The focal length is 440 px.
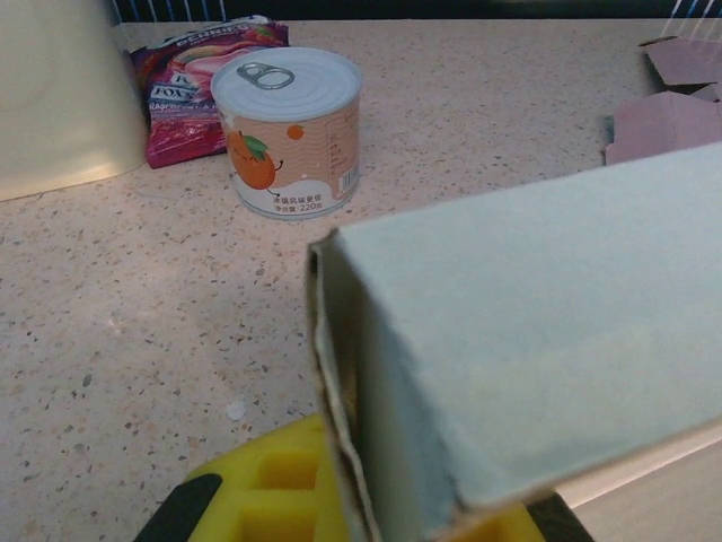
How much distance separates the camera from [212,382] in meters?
0.176

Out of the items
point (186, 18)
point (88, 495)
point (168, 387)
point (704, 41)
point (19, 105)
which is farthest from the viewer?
point (186, 18)

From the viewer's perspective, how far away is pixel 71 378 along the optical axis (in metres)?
0.176

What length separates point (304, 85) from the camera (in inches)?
8.71

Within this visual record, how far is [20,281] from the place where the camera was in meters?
0.211

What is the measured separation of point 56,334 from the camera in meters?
0.191

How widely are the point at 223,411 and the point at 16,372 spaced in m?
0.090

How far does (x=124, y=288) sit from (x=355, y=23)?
0.367 metres

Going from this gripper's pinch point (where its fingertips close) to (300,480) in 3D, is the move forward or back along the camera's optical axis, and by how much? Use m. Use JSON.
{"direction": "back", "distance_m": 0.021}

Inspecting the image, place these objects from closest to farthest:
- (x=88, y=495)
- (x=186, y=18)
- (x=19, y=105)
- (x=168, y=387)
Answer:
(x=88, y=495)
(x=168, y=387)
(x=19, y=105)
(x=186, y=18)

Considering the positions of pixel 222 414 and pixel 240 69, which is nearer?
pixel 222 414

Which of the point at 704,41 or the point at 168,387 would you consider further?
the point at 704,41

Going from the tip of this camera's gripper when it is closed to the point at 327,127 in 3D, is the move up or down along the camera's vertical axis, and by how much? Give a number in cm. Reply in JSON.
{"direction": "up", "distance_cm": 10.2}

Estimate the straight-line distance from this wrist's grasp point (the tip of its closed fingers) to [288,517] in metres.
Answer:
0.037

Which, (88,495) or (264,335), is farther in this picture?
(264,335)

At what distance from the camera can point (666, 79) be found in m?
0.328

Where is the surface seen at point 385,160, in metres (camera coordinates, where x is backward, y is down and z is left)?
(-0.281, -0.070, -0.016)

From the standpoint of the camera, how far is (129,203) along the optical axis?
25.1cm

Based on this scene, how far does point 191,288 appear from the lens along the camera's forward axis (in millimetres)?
209

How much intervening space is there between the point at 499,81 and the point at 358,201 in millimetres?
194

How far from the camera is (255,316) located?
0.198 m

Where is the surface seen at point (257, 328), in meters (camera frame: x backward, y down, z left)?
(-0.194, 0.025, 0.046)

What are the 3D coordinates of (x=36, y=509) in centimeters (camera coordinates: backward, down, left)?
(-14.5, 7.9, 10.8)

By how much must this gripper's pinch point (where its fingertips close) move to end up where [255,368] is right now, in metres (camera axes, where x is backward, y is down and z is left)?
(-0.088, 0.006, 0.045)

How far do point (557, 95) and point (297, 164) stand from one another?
243 mm

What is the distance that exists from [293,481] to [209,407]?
0.360 ft

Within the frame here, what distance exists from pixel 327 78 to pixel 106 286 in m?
0.150
